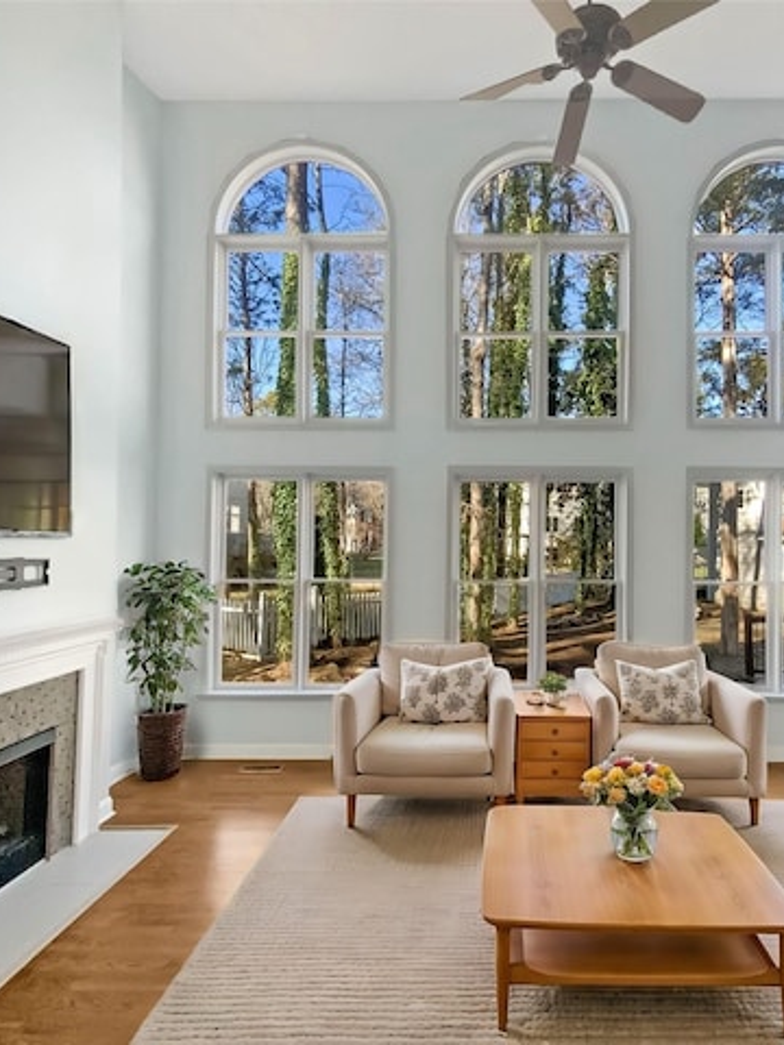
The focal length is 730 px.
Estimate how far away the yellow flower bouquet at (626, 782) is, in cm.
273.0
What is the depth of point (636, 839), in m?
2.740
